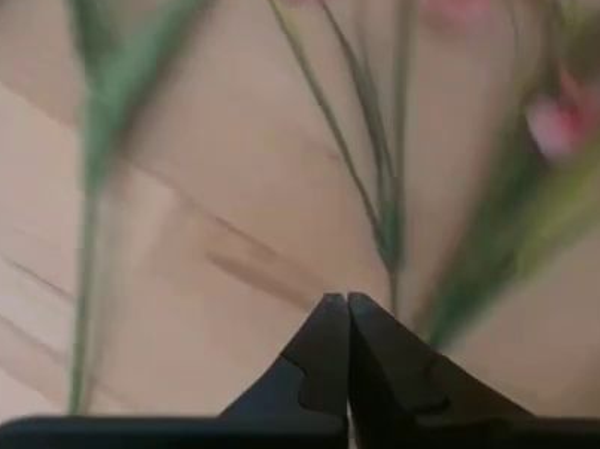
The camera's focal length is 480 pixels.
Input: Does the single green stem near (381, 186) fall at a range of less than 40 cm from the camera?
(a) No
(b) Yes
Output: b
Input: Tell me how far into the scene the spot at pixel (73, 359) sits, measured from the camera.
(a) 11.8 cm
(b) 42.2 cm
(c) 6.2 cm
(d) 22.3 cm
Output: d
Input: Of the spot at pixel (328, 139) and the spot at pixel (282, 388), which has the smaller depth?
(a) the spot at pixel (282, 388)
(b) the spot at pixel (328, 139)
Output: a
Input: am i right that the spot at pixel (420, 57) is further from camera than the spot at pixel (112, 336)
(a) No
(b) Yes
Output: a
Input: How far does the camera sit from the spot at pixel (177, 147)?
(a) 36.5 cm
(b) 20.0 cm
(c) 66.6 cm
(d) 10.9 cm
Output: b
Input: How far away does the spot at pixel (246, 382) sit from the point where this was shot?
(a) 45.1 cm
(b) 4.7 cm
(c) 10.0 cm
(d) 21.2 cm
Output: d
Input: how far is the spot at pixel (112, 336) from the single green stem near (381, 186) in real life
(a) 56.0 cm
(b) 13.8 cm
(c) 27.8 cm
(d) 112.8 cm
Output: b
